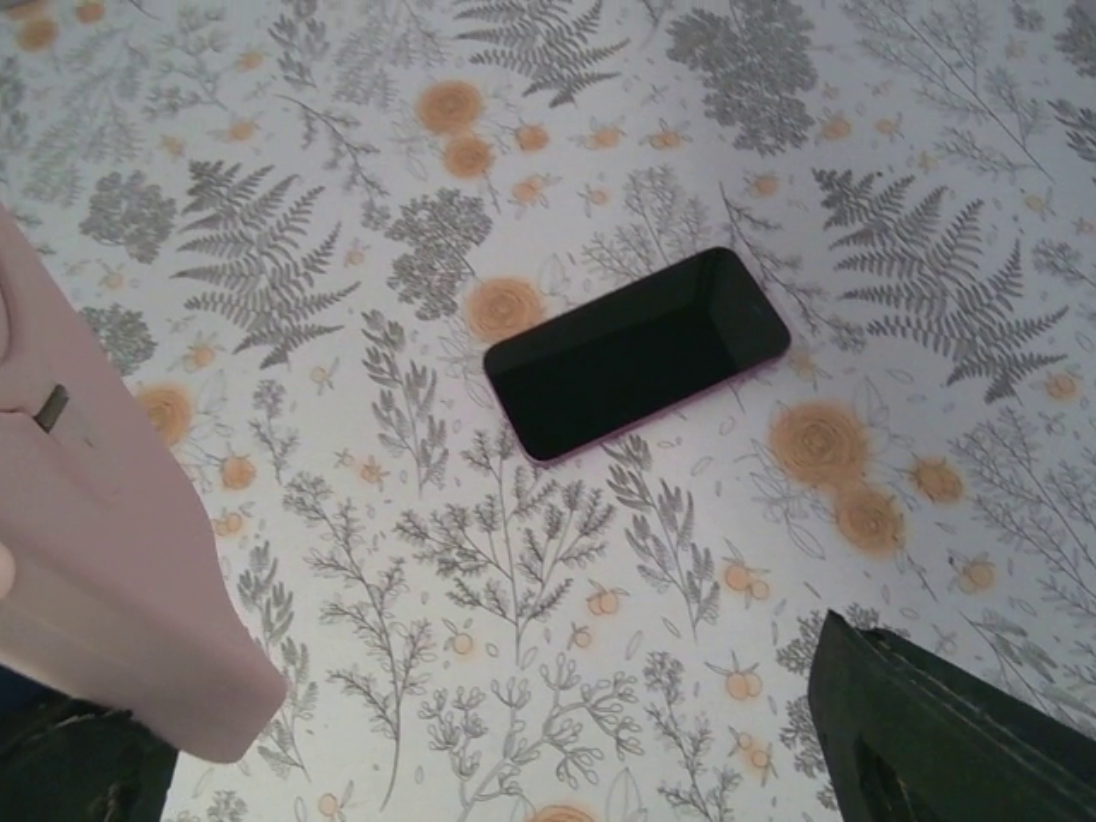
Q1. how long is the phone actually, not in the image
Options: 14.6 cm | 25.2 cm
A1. 14.6 cm

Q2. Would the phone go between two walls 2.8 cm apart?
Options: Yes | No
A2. No

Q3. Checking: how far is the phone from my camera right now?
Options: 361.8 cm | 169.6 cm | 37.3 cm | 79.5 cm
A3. 37.3 cm

